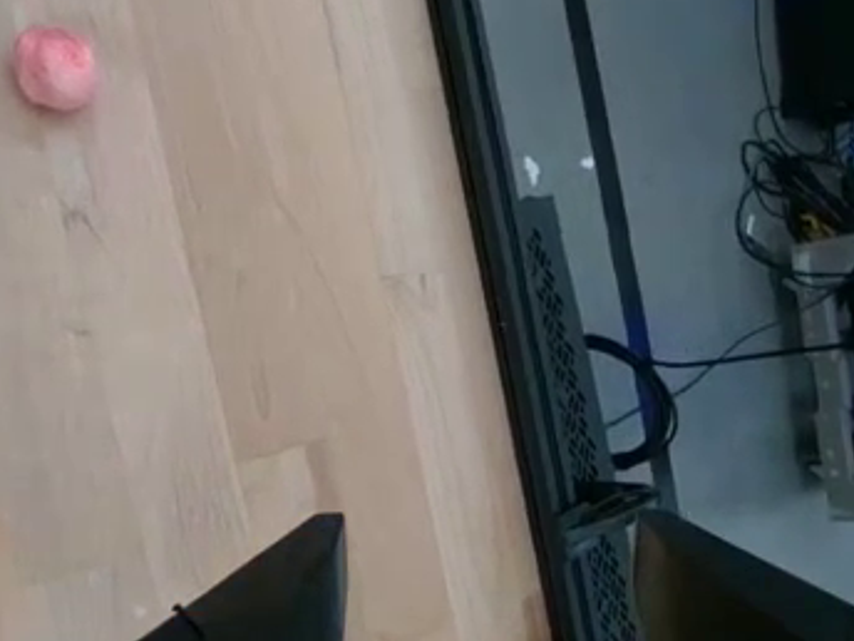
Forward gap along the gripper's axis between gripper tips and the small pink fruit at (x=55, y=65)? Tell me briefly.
0.22 meters more.
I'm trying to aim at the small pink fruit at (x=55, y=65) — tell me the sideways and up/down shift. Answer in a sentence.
Jog 0.14 meters left and 0.07 meters up.
